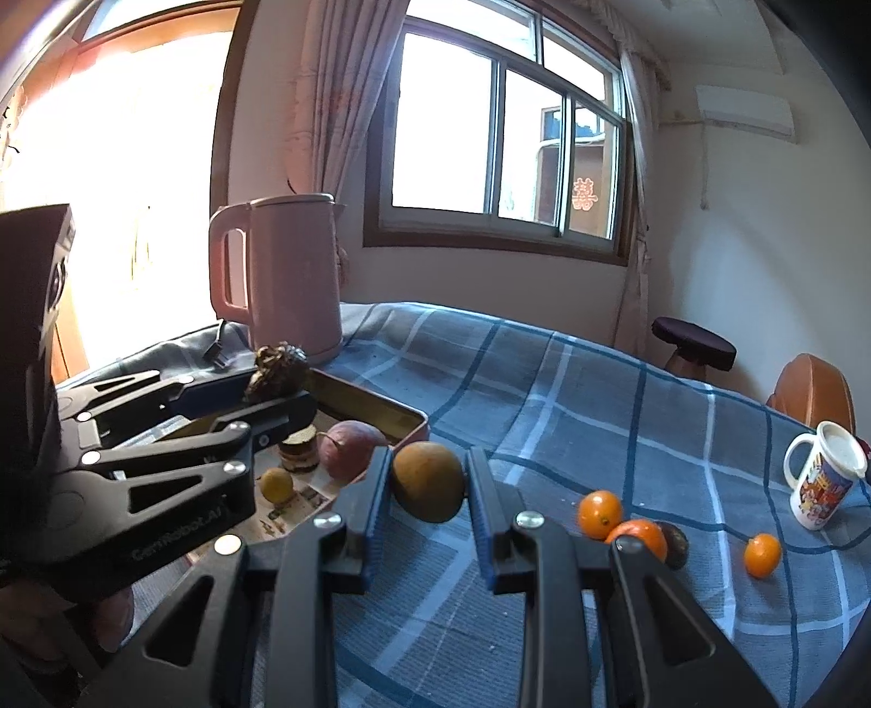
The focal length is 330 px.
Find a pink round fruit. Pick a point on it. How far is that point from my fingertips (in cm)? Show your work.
Where the fingertips would meet: at (427, 464), depth ~ 12.9 cm
Pink round fruit: at (351, 443), depth ~ 22.3 cm
Forward = object depth - fingertip depth = 22.3 - 12.9 = 9.4 cm
Right of the fingertips ~ -5.2 cm
Down from the fingertips ~ 1.2 cm
Total distance = sqrt(forward**2 + right**2 + down**2) = sqrt(9.4**2 + (-5.2)**2 + 1.2**2) = 10.8 cm
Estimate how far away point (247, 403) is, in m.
0.147
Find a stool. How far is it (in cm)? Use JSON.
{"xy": [692, 340], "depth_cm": 147.3}
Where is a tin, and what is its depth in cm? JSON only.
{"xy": [380, 406], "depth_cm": 28.5}
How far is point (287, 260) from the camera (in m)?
0.381
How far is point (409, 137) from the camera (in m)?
1.113
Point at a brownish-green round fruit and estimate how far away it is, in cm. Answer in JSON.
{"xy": [428, 480], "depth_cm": 10.3}
